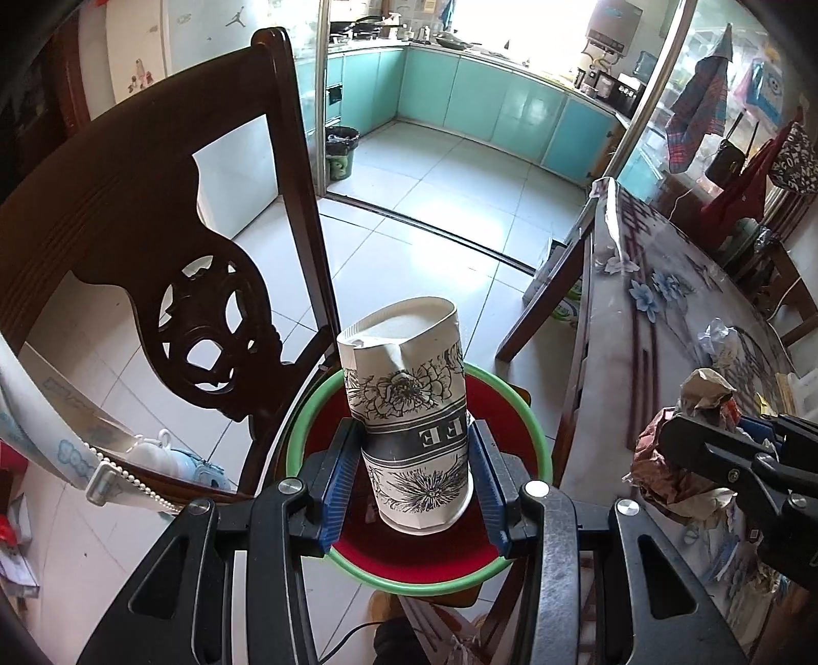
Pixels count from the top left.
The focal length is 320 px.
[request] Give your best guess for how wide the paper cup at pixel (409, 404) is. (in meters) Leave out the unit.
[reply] 0.038
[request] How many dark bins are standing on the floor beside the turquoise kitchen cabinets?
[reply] There is one dark bin standing beside the turquoise cabinets.
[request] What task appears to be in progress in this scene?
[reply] An item appears to be in the process of being placed into, or lifted out of, a red container with a green rim.
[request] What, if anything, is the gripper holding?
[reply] The gripper is holding a white paper cup with black floral patterns and a dark band.
